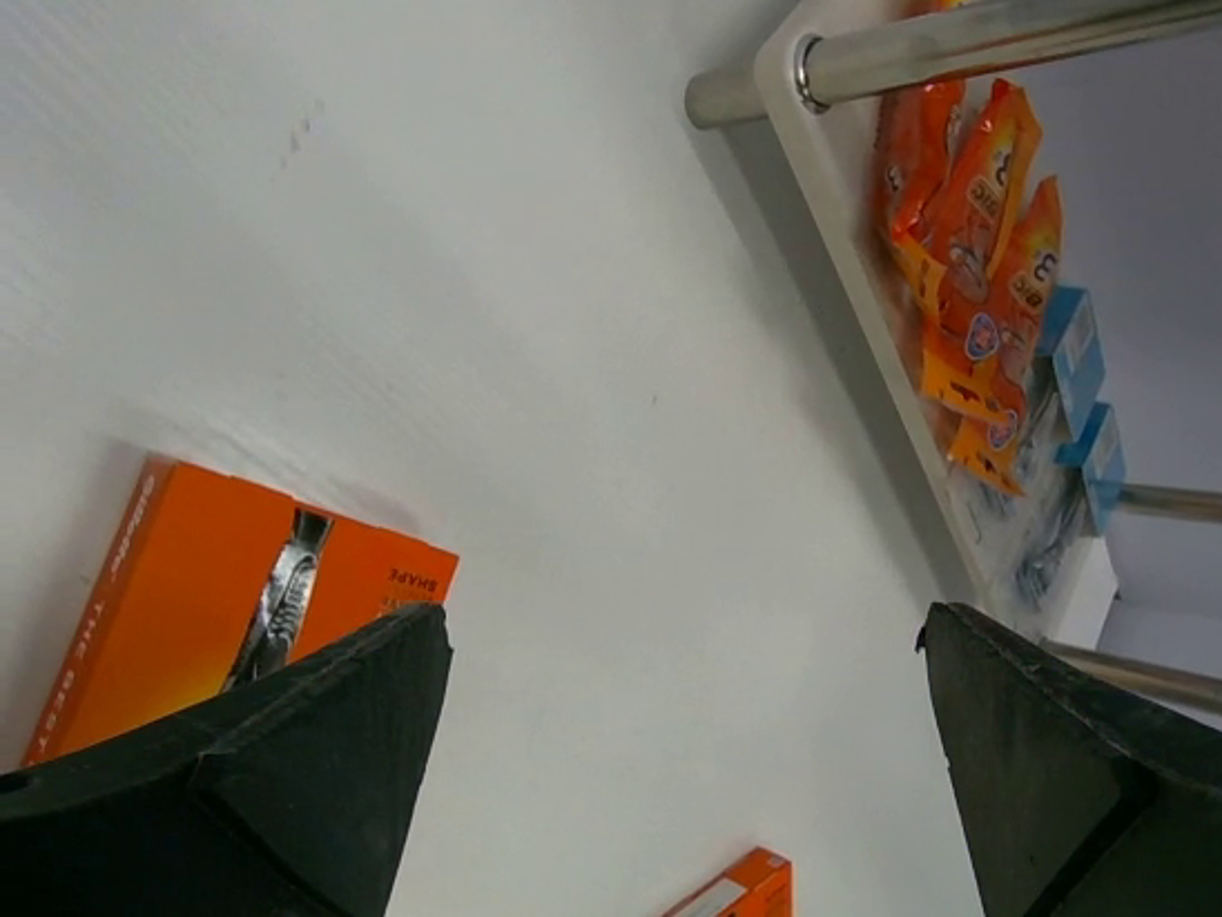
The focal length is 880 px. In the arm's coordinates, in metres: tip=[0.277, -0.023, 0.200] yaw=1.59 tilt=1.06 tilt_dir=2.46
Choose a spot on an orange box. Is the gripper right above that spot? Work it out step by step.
Orange box: at (230, 578)
Going straight down, the gripper lands at: (275, 523)
Error right in the image ≈ -0.013 m
Error up in the image ≈ -0.015 m
Image right, in the arm's axes = (cos(yaw), sin(yaw)) = (cos(1.59), sin(1.59)) = (-0.019, 1.000)
Image up, in the arm's axes = (-sin(yaw), cos(yaw)) = (-1.000, -0.019)
Move = error right × image right + error up × image up = -0.013 × (-0.019, 1.000) + (-0.015) × (-1.000, -0.019) = (0.015, -0.013) m
New position = tip + move = (0.277, -0.023) + (0.015, -0.013) = (0.292, -0.036) m
Length of the move = √(0.015² + (-0.013)²) = 0.01985 m
Lined up (within 0.02 m)? 0.01985 < 0.02, so yes
